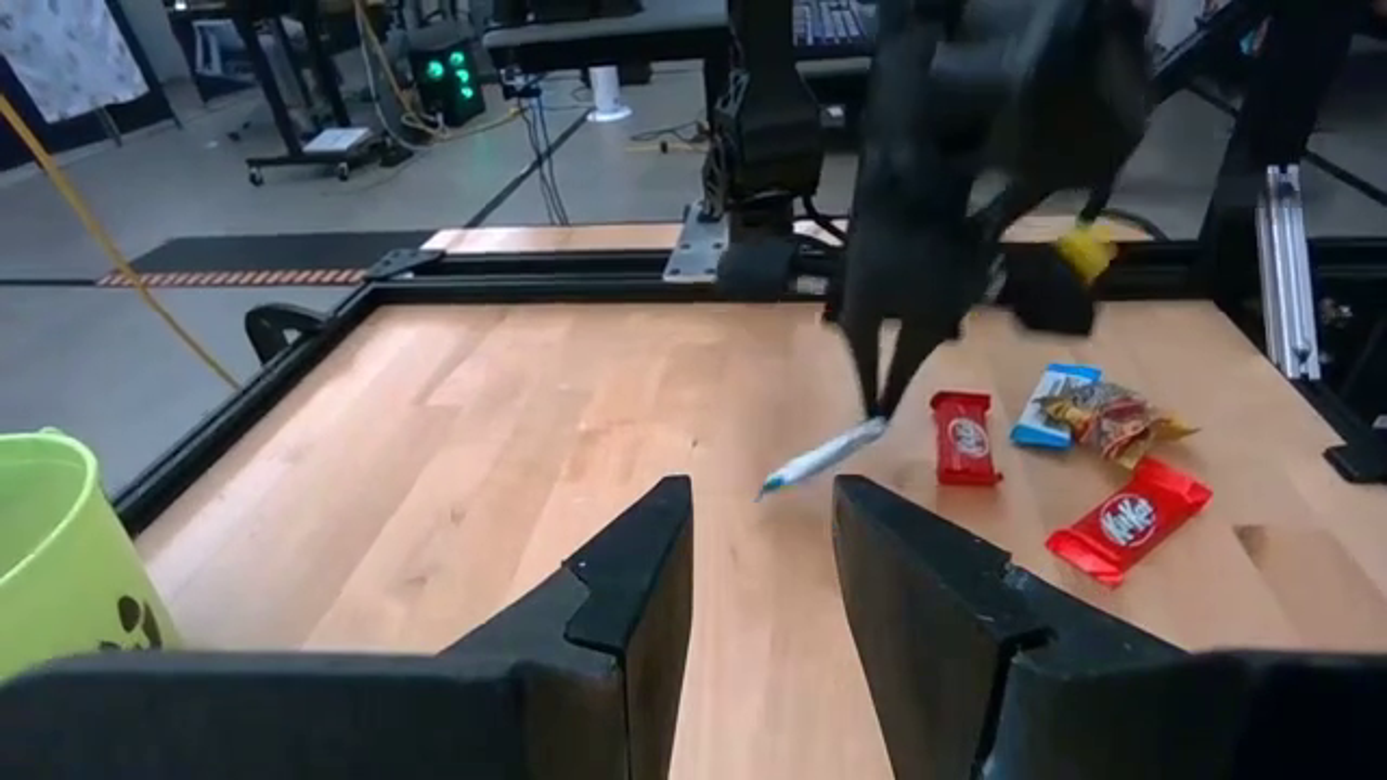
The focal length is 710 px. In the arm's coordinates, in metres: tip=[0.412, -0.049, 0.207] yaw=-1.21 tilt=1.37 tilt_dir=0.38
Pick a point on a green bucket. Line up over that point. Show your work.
Green bucket: pixel (79, 599)
Where the gripper would land: below the picture
Error right in the picture ≈ -0.267 m
Error up in the picture ≈ 0.110 m
Picture right, in the arm's axes = (cos(yaw), sin(yaw)) = (cos(-1.21), sin(-1.21)) = (0.353, -0.936)
Picture up, in the arm's axes = (-sin(yaw), cos(yaw)) = (0.936, 0.353)
Move = error right × picture right + error up × picture up = -0.267 × (0.353, -0.936) + 0.110 × (0.936, 0.353) = (0.009, 0.289) m
Goal = tip + move = (0.412, -0.049) + (0.009, 0.289) = (0.421, 0.240) m
Distance to move = √(0.009² + 0.289²) = 0.289 m
Lined up to begin with (within 0.02 m)? 0.289 ≥ 0.02, so no
